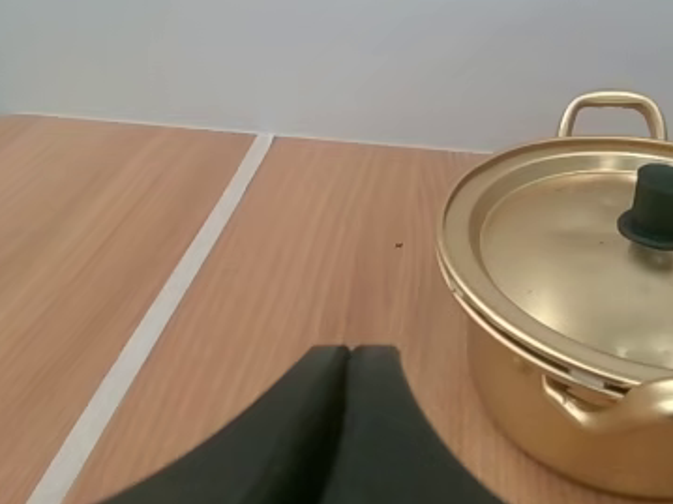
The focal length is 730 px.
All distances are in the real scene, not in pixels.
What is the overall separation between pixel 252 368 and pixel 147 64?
0.266 m

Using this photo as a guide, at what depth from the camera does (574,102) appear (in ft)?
1.128

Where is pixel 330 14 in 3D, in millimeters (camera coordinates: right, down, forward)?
(-3, -151, 456)

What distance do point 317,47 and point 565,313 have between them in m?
0.290

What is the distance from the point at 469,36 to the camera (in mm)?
445

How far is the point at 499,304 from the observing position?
0.245 m

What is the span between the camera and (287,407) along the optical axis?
0.317ft

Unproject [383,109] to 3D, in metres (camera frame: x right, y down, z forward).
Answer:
(0.032, -0.096, 0.486)

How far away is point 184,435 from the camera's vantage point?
29.7cm

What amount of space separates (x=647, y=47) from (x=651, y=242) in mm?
221

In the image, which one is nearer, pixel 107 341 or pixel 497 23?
pixel 107 341

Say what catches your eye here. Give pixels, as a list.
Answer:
- golden pot (643,429)

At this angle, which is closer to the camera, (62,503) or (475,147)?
(62,503)

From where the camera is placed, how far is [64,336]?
1.134ft

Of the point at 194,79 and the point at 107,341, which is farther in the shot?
the point at 194,79

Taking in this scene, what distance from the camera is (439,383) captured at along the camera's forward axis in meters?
0.316

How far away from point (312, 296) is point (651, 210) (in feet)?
0.561

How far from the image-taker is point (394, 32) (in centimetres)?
45.3
